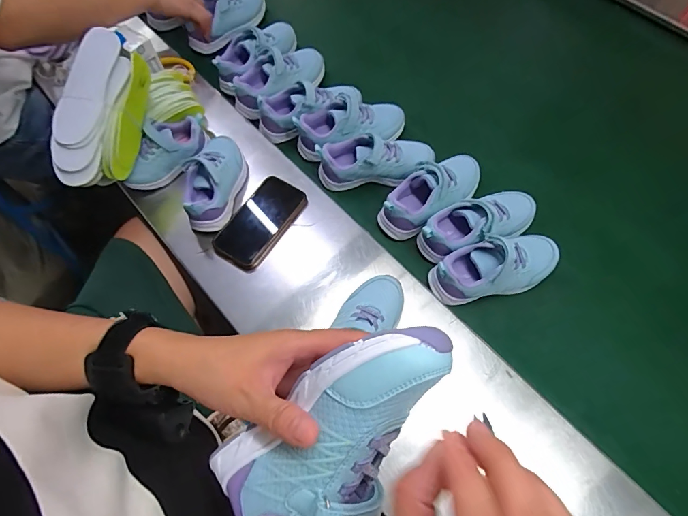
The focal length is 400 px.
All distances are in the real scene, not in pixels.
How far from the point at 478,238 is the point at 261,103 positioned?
41.8 cm

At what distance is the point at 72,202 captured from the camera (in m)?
1.212

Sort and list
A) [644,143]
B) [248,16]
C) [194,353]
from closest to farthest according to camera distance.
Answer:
[194,353]
[644,143]
[248,16]

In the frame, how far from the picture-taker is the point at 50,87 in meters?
0.779

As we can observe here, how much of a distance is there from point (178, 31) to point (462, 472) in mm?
1012

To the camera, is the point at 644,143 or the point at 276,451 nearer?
the point at 276,451

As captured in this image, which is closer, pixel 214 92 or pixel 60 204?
pixel 214 92

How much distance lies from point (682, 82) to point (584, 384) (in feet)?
1.834

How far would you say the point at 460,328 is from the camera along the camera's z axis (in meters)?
0.544

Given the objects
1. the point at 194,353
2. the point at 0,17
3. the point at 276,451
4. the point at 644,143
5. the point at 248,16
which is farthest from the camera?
the point at 248,16

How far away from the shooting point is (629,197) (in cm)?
70.0

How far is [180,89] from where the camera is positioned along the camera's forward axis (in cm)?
66.2

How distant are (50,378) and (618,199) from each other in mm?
831

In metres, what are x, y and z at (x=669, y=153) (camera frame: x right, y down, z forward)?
(0.567, -0.182, 0.690)

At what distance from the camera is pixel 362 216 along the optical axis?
69.6 cm

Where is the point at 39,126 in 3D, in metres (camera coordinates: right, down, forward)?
(-0.566, -0.245, 0.738)

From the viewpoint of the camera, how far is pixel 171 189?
66.2 centimetres

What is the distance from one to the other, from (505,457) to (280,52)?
2.571 ft

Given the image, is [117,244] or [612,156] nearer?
[117,244]

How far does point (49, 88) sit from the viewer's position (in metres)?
0.778

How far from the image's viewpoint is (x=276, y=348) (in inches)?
10.82

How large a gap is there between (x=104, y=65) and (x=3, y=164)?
381 mm

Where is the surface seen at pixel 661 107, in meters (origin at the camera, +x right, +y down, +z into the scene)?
(0.553, -0.262, 0.690)
